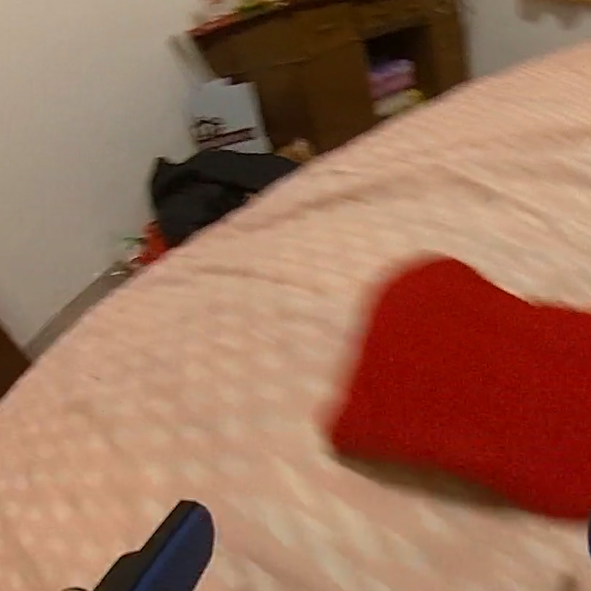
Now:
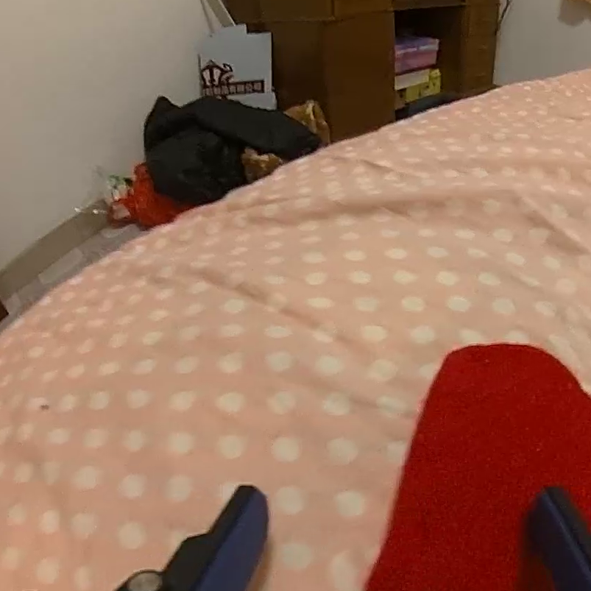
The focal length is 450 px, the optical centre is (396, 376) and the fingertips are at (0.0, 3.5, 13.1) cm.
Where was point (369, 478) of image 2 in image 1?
[329, 369]
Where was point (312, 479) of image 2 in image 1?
[290, 377]
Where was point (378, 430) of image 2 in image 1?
[336, 339]
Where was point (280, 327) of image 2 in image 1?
[264, 290]
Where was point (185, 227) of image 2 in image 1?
[189, 245]
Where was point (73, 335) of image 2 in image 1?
[111, 332]
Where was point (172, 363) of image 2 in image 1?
[187, 328]
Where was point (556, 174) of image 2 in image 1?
[485, 145]
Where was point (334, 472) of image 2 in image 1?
[305, 368]
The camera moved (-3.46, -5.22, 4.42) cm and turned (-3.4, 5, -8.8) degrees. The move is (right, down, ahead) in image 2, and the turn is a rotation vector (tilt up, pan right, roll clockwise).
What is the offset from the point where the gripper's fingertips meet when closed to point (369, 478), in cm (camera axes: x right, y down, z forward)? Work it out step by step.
In image 1: (329, 369)
Lens distortion: small
Without the rotation = (329, 369) rotated by (3.4, -5, 8.8) degrees = (292, 329)
Shift in y = 329 - 478 = -149 px
Pixels from centre = 329 - 376 = -47 px
Depth = (focal length × move down - pixels from centre × move ahead) / shift = (450 × (-5.22) - (-47) × 4.42) / (-149) = (-2349 - (-207.74)) / (-149) = -2141.26 / (-149) = 14.4 cm
Right of the camera = (x - centre x) × depth / focal length = (369 - 396) × 14.4 / 450 = -0.9 cm
Down from the camera = (y - centre y) × depth / focal length = (478 - 376) × 14.4 / 450 = 3.3 cm
Offset = (right, down, depth) - fingertips = (-0.9, 3.3, 14.4) - (0.0, 3.5, 13.1) = (-0.9, -0.2, 1.3) cm
Between the fingers? maybe
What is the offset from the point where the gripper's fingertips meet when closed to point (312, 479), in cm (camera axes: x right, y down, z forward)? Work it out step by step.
In image 1: (290, 377)
Lens distortion: small
Without the rotation = (290, 377) rotated by (3.4, -5, 8.8) degrees = (251, 330)
Shift in y = 330 - 479 = -149 px
Pixels from centre = 330 - 376 = -46 px
Depth = (focal length × move down - pixels from centre × move ahead) / shift = (450 × (-5.22) - (-46) × 4.42) / (-149) = (-2349 - (-203.32)) / (-149) = -2145.68 / (-149) = 14.4 cm
Right of the camera ≈ -2.8 cm
Down from the camera ≈ 3.4 cm
Offset = (right, down, depth) - fingertips = (-2.8, 3.4, 14.4) - (0.0, 3.5, 13.1) = (-2.8, -0.1, 1.3) cm
Between the fingers? maybe
